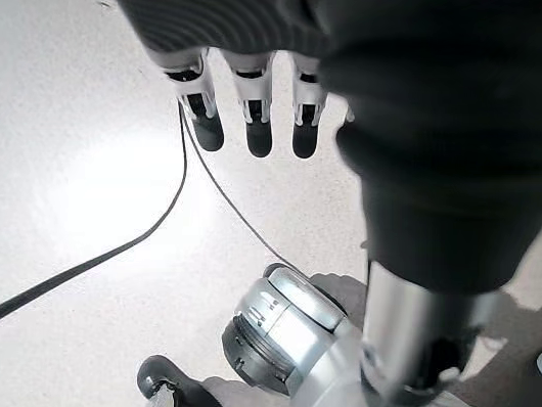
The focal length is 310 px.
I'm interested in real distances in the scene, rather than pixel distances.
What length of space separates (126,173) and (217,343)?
389 mm

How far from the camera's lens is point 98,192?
652 millimetres

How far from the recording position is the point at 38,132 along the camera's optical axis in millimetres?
673

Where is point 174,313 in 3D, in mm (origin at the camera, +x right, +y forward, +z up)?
(-195, 616, -221)

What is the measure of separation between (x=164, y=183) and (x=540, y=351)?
836mm

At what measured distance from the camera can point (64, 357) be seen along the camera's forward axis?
0.608 metres

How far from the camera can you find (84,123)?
2.213 ft

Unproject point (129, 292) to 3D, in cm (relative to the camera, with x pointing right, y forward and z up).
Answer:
(-28.5, 62.4, -18.1)

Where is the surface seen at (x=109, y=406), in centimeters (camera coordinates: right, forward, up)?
(-31.6, 58.7, -39.8)

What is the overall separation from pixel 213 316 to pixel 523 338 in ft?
2.069

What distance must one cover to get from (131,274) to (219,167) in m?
0.282

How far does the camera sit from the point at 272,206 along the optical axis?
2.156 ft

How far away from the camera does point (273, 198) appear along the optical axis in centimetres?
66.0

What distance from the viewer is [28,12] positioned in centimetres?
71.6

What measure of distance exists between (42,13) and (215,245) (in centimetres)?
60.0

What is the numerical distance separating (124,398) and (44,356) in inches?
7.11

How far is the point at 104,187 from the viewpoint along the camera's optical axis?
2.144 ft

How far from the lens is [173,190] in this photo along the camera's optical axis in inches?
25.78
